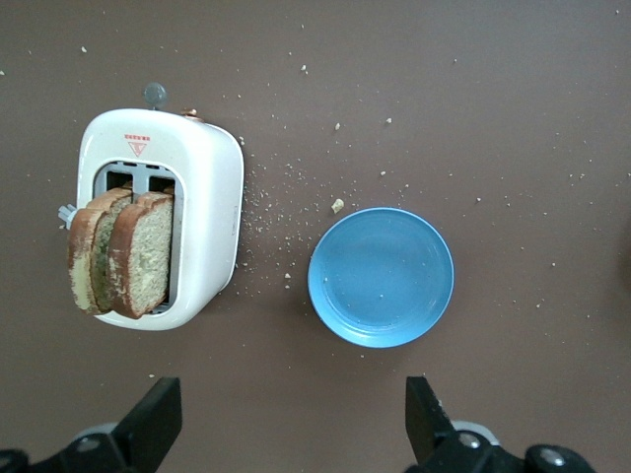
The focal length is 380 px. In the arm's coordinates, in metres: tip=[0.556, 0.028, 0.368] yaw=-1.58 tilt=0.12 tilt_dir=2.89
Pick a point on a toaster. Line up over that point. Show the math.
Toaster: pixel (159, 150)
Going straight down, the gripper lands at: (318, 231)
Error right in the picture ≈ -0.142 m
Error up in the picture ≈ 0.109 m
Picture right, in the arm's axes = (cos(yaw), sin(yaw)) = (cos(-1.58), sin(-1.58)) = (-0.009, -1.000)
Picture up, in the arm's axes = (-sin(yaw), cos(yaw)) = (1.000, -0.009)
Move = error right * picture right + error up * picture up = -0.142 * (-0.009, -1.000) + 0.109 * (1.000, -0.009) = (0.110, 0.141) m
New position = tip + move = (0.556, 0.028) + (0.110, 0.141) = (0.666, 0.169) m
Distance to move = sqrt(0.110^2 + 0.141^2) = 0.179 m
Lined up before moving (within 0.02 m)? 0.179 >= 0.02, so no
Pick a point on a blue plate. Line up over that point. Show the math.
Blue plate: pixel (382, 265)
Going straight down, the gripper lands at: (318, 231)
Error right in the picture ≈ 0.087 m
Error up in the picture ≈ -0.049 m
Picture right, in the arm's axes = (cos(yaw), sin(yaw)) = (cos(-1.58), sin(-1.58)) = (-0.009, -1.000)
Picture up, in the arm's axes = (-sin(yaw), cos(yaw)) = (1.000, -0.009)
Move = error right * picture right + error up * picture up = 0.087 * (-0.009, -1.000) + (-0.049) * (1.000, -0.009) = (-0.050, -0.087) m
New position = tip + move = (0.556, 0.028) + (-0.050, -0.087) = (0.506, -0.059) m
Distance to move = sqrt((-0.050)^2 + (-0.087)^2) = 0.100 m
Lined up before moving (within 0.02 m)? 0.100 >= 0.02, so no
